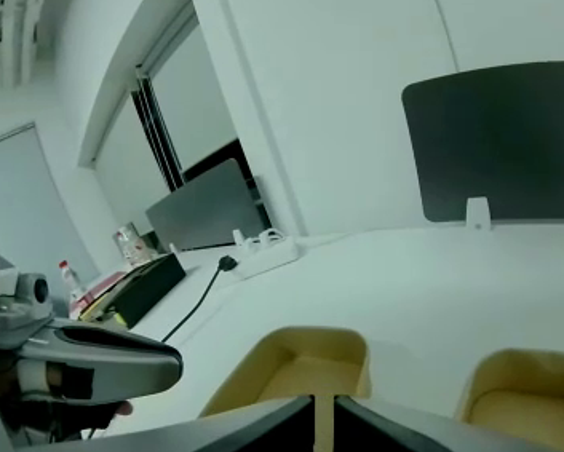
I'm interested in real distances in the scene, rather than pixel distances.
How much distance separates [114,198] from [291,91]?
2073mm

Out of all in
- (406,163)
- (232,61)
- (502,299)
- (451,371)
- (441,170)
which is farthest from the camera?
(232,61)

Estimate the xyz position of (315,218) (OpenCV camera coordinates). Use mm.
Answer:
(93, -24, 679)

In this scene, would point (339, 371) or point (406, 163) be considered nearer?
point (339, 371)

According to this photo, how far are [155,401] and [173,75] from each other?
4.201 ft

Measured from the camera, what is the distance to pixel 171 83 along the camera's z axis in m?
1.092

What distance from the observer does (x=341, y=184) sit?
591 millimetres

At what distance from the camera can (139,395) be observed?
0.395 ft

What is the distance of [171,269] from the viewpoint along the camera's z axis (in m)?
0.673

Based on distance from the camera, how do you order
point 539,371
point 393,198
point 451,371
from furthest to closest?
point 393,198 → point 451,371 → point 539,371

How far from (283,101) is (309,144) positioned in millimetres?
128

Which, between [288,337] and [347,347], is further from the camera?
[288,337]

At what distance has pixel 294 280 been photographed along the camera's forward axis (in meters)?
0.413

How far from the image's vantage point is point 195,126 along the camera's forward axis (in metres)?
1.098

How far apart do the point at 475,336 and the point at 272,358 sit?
0.202 meters

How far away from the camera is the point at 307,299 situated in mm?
339

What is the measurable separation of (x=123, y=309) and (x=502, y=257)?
2.385 ft

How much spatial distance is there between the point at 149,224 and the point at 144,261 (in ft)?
2.895

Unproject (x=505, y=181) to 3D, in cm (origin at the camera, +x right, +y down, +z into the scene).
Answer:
(33.4, -8.8, 28.0)

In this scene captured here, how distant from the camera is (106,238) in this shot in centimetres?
210.5

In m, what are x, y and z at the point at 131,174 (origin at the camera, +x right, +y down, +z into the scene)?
(-1.036, -0.380, 1.611)

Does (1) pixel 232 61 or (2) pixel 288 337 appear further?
(1) pixel 232 61

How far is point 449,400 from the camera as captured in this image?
121mm
